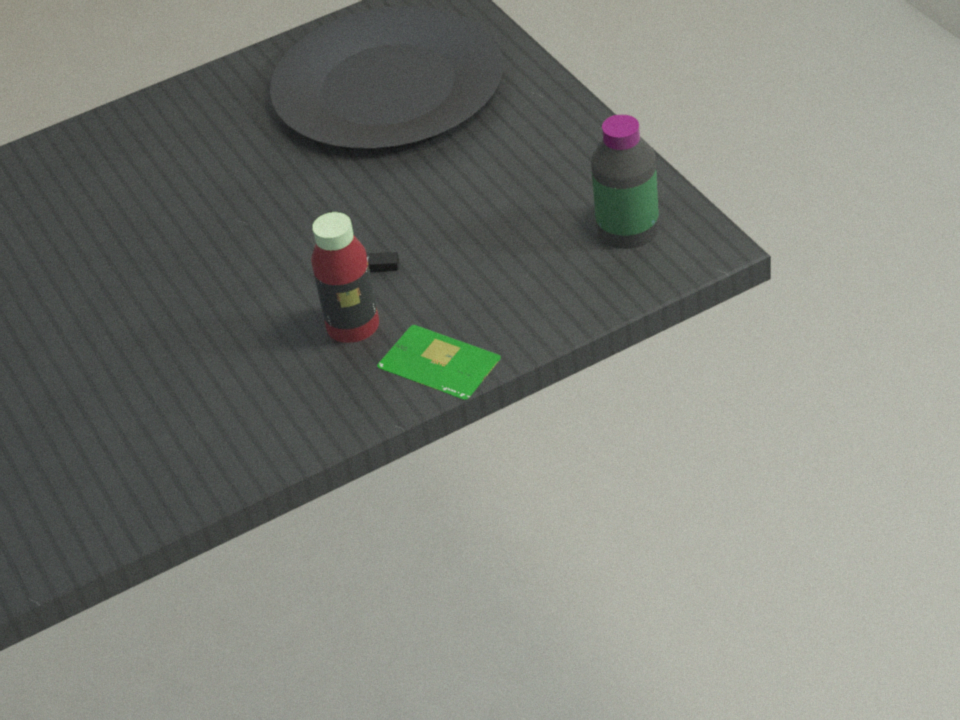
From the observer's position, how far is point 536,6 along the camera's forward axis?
3.47 metres

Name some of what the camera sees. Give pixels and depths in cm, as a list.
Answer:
- plug (383, 262): 159.9 cm

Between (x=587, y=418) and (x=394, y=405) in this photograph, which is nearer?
(x=394, y=405)

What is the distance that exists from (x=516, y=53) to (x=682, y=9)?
5.500 feet

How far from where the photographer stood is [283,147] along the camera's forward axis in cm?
174.2

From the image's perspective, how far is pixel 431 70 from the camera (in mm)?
1796

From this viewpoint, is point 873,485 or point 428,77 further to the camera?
point 873,485

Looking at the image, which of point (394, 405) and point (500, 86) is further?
point (500, 86)

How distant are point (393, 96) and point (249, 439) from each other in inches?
17.11

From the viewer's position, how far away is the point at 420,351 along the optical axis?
5.022 feet

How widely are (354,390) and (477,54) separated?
434 mm

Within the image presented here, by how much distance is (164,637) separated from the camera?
2.52 metres

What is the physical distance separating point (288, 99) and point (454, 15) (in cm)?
18.9

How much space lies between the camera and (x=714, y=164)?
309.8 cm

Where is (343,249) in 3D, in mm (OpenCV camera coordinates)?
(-107, -86, 1490)

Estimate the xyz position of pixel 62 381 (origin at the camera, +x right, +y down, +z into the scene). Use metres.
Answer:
(-0.340, 0.018, 1.552)

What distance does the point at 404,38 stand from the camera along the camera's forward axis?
1.83 m

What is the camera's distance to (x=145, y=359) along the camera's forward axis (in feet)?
5.12
